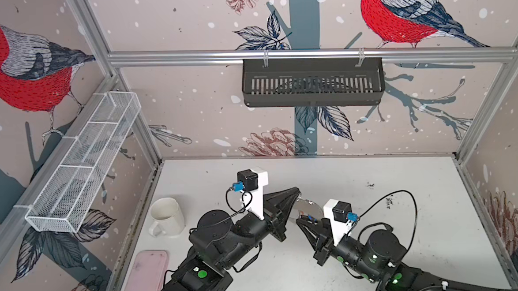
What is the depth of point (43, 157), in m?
0.745
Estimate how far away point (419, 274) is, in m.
0.607
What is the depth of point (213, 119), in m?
1.166
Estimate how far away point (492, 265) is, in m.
0.956
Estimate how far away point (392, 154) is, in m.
1.285
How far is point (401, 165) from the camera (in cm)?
131.9
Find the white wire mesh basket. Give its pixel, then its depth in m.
(60, 204), 0.723 m
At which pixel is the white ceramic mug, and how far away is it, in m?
(166, 213), 1.012 m
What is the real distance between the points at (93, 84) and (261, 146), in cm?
58.4
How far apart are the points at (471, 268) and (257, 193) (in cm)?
73.5
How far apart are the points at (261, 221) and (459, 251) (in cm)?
68.6
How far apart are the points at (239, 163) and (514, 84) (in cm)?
96.0
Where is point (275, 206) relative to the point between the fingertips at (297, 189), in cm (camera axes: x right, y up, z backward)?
-4.2, -3.1, 5.5
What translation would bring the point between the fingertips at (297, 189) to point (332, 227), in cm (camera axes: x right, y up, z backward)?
6.9, -7.3, 2.9
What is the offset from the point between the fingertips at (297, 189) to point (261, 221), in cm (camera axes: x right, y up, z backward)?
-6.9, -5.8, 6.1
